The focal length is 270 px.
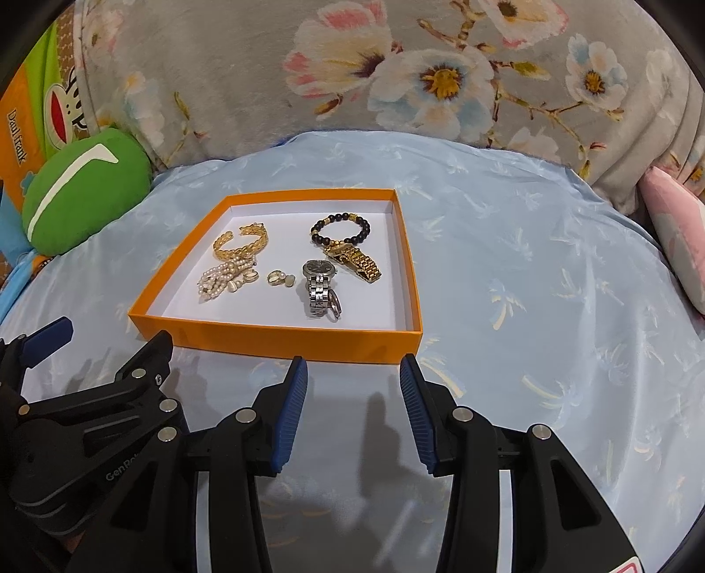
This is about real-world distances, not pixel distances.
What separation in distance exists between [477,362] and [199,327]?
0.18m

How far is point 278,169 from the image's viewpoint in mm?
390

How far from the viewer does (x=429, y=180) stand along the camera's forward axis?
34.4 cm

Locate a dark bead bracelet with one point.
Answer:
(340,229)

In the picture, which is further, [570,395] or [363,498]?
[570,395]

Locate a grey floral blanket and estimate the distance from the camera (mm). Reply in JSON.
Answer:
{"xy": [396, 65], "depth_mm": 318}

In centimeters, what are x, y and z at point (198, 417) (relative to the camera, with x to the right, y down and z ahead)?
(-9.4, 7.3, 13.4)

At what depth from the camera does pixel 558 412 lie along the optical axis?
0.418 feet

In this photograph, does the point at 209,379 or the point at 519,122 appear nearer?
the point at 209,379

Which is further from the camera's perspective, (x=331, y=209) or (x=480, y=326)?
(x=331, y=209)

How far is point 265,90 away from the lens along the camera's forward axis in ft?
1.18

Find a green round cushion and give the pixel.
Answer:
(83, 189)

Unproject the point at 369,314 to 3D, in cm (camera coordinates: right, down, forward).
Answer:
(1.1, 1.3, 19.8)

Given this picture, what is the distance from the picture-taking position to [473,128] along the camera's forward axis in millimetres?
393

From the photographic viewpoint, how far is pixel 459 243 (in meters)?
0.26

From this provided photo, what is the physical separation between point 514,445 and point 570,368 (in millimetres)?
142

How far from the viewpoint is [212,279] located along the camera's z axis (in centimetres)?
21.5

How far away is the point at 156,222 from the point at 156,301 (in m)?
0.23

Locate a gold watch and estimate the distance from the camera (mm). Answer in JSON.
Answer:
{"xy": [356, 260], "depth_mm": 225}

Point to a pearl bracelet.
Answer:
[216, 277]

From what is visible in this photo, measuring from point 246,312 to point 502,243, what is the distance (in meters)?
0.26

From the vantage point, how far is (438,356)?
17.0 centimetres

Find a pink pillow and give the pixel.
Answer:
[678,229]
